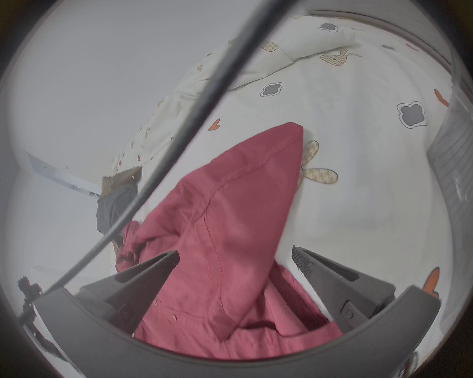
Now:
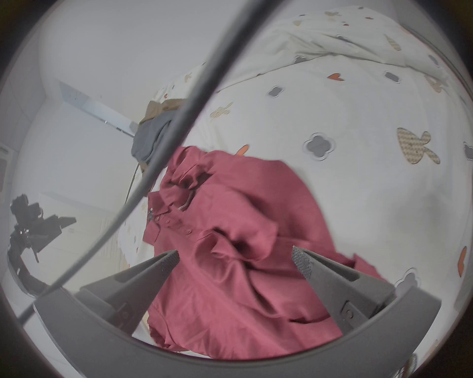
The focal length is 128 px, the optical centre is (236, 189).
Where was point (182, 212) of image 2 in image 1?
hidden
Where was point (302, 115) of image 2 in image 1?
hidden
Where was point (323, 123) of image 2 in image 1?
hidden
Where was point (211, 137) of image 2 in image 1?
[145, 209]
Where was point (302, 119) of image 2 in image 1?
hidden
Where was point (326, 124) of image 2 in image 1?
hidden
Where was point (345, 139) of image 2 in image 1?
hidden
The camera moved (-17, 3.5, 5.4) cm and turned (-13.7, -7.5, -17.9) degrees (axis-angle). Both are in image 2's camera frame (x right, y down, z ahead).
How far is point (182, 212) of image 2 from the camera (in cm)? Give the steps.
Match in image 1: hidden, so can't triangulate
Estimated depth ≈ 29.6 cm
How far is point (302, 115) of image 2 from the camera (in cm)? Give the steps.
Match in image 1: hidden, so can't triangulate
Estimated depth ≈ 19.5 cm
